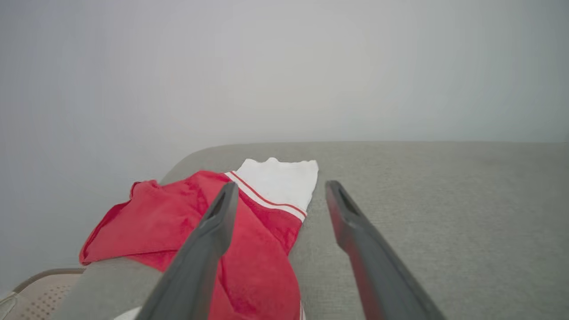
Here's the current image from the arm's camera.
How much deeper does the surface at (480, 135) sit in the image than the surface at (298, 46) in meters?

Approximately 0.08 m.

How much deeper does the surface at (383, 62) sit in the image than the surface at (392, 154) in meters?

Approximately 0.07 m.

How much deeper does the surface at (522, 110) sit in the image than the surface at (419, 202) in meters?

Approximately 0.22 m.

